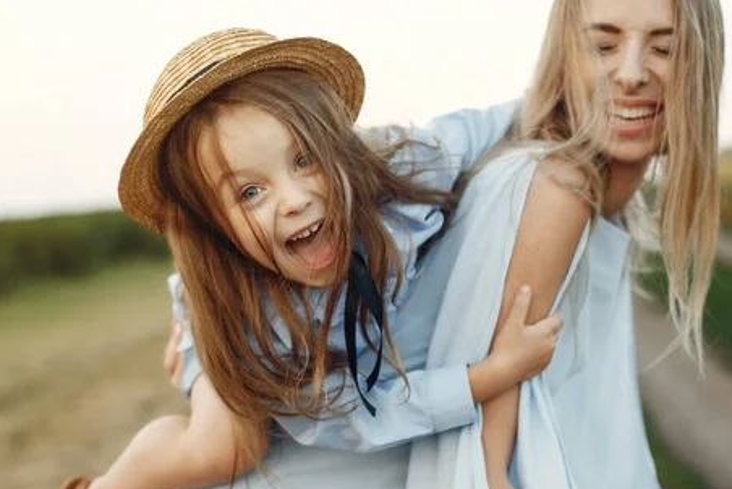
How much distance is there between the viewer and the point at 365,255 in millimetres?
2113

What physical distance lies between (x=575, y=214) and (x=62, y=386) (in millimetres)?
5014

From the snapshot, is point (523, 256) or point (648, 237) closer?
point (523, 256)

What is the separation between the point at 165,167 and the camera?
2061mm

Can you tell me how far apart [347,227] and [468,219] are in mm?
354

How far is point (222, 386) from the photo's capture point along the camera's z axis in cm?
209

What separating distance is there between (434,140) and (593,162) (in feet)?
1.14

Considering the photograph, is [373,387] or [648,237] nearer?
[373,387]

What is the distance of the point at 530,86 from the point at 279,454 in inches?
39.7

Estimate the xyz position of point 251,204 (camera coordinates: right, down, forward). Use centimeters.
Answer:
(-21, -7, 196)

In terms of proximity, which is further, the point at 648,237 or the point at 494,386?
the point at 648,237

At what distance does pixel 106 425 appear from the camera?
5.73 metres

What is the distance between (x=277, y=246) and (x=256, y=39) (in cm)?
40

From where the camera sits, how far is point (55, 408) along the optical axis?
6.06 meters

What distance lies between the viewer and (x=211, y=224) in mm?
2085

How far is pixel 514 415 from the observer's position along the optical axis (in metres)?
2.20

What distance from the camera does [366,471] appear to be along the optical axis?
2.36 meters

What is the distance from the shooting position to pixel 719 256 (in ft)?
22.5

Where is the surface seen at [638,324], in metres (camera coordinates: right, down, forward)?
(1.78, 0.52, 6.97)

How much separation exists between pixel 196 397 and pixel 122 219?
7065mm

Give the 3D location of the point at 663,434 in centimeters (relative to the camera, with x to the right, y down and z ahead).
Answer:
(138, 88, 495)
